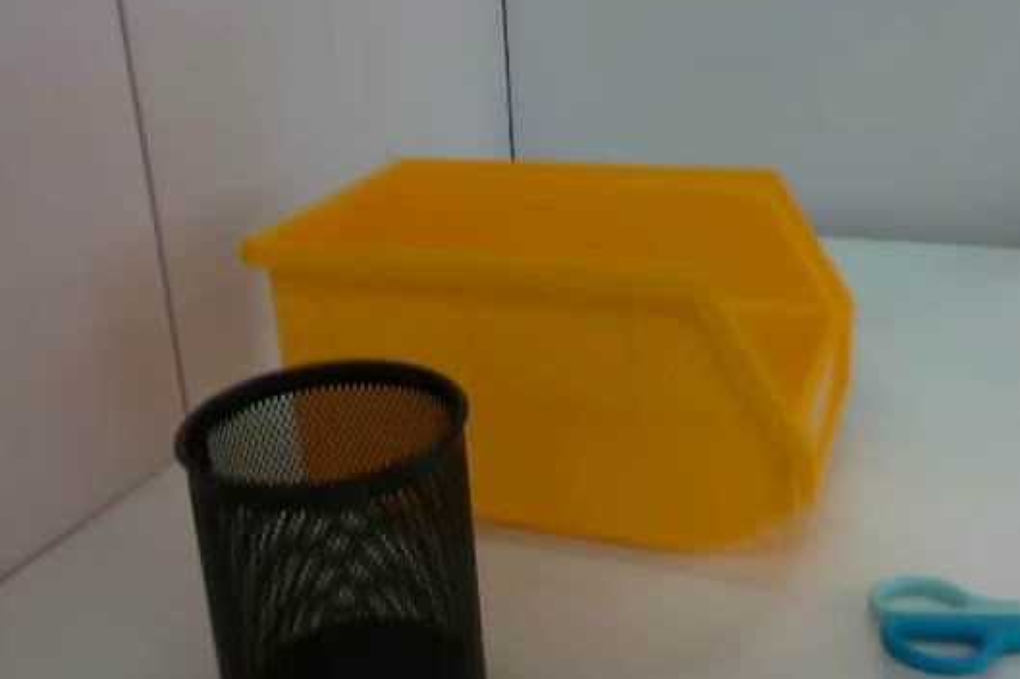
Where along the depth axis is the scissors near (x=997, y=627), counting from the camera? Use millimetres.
About 373mm.

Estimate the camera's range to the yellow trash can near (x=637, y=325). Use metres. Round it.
About 0.41m.

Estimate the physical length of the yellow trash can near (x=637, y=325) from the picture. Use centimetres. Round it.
About 24cm.

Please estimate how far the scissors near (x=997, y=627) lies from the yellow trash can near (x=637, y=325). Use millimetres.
About 148mm.

